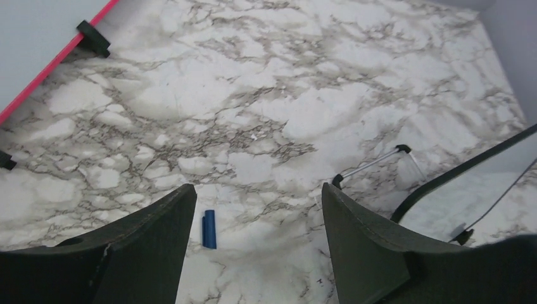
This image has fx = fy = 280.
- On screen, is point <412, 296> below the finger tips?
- Yes.
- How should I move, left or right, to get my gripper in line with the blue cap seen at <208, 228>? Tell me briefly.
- Should be left.
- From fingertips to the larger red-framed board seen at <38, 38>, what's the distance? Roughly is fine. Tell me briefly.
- 269 millimeters from the fingertips.
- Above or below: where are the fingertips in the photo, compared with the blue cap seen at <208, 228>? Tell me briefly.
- In the photo, the fingertips are above the blue cap seen at <208, 228>.
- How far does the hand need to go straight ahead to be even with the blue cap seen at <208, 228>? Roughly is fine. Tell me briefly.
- 48 millimeters.
